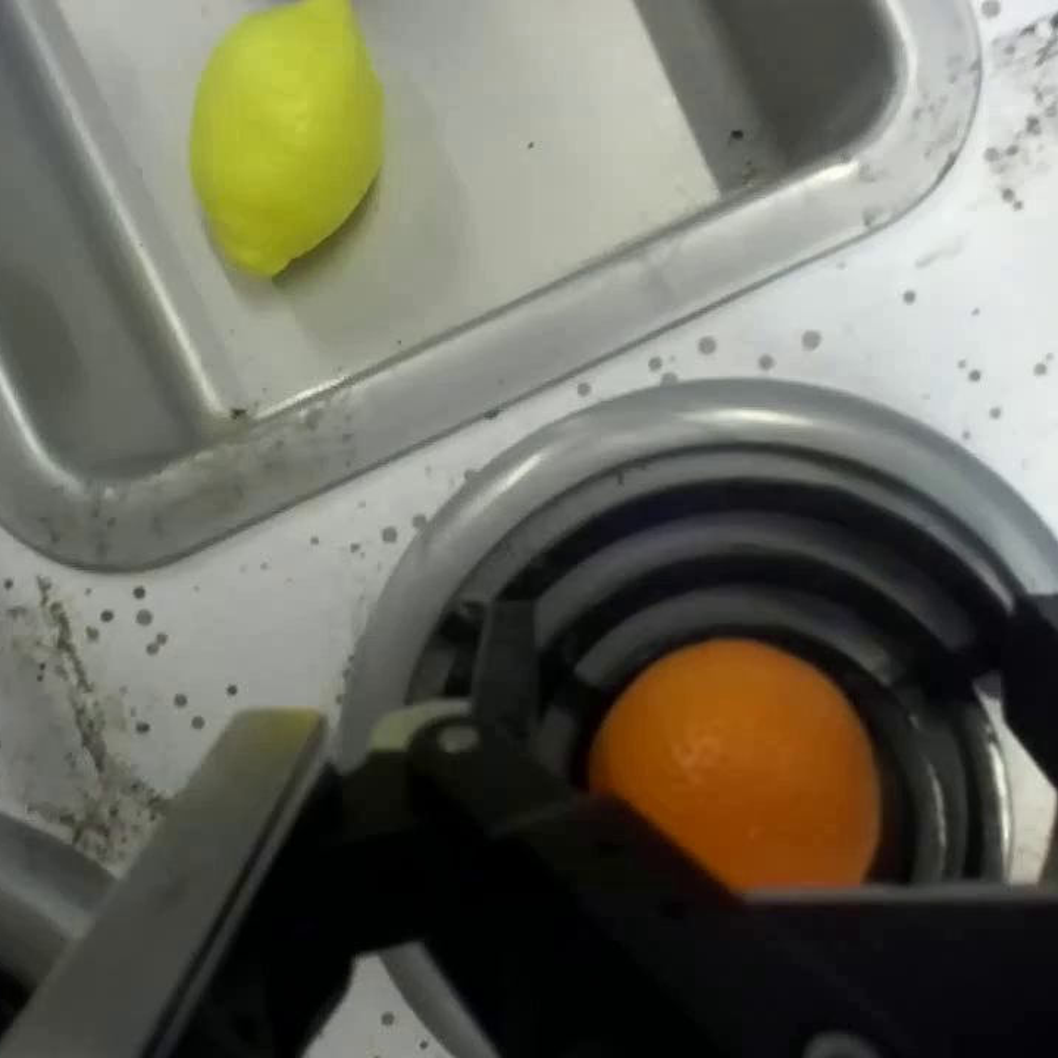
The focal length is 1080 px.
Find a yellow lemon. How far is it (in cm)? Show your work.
Position in the image: (290, 100)
Endpoints: (191, 170), (382, 100)
Span in the image = sqrt((382 - 191)^2 + (170 - 100)^2) = 203 px
True span ≈ 4.3 cm
Depth = focal length * true span / span in the image = 1080 * 4.3 / 203 = 22.9 cm
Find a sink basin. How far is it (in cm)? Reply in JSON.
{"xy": [656, 144], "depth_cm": 24.4}
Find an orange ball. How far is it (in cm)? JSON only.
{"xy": [735, 754], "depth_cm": 15.2}
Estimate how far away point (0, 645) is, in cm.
19.9
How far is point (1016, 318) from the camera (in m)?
0.196
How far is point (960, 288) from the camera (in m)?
0.196
